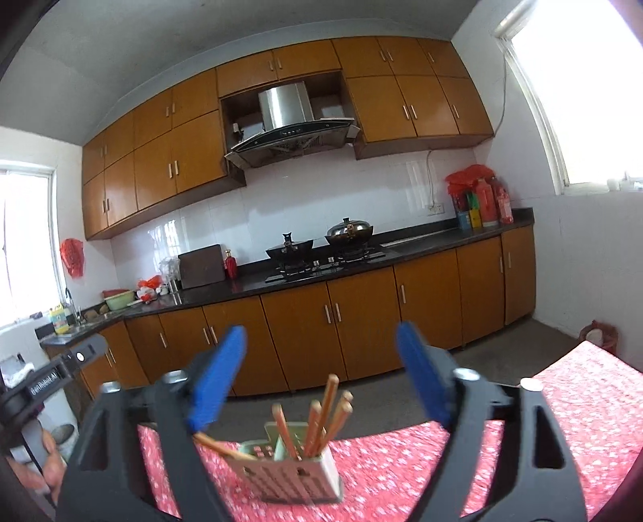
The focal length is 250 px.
Estimate the camera's range to the spot at pixel (297,118). A rough figure will do. Answer: 1.5 meters
Estimate the camera's range to the spot at pixel (400,390). A rough figure will do. Answer: 1.3 meters
Estimate the camera's range to the spot at pixel (462,319). A rough figure will do. Answer: 1.4 meters
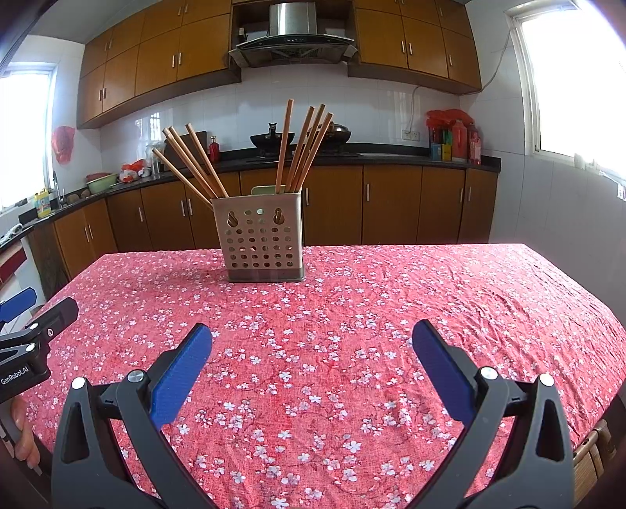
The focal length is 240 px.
Estimate the camera's range to the spot at pixel (422,351). A rough figure will do. Answer: 0.1 meters
Estimate the camera's range to the spot at pixel (512,264). A rough figure will do. Answer: 0.4 meters
Estimate the camera's range to the spot at pixel (493,170). A rough figure will do. Answer: 1.4 meters
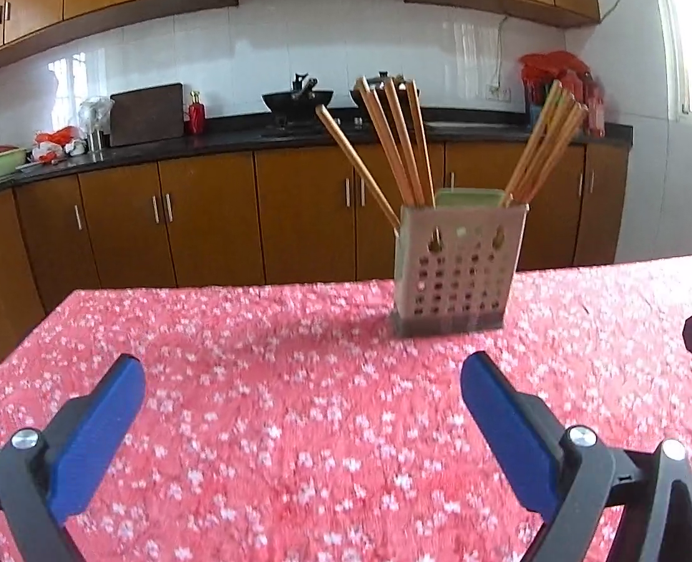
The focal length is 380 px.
Estimate the camera's range to the spot at pixel (124,189). A rough figure will do. Answer: 1.3 meters
Estimate the camera's range to the spot at pixel (359,29). A rough figure will do. Answer: 1.7 meters
Estimate the camera's range to the spot at pixel (432,131). A rough figure will do. Answer: 1.5 meters
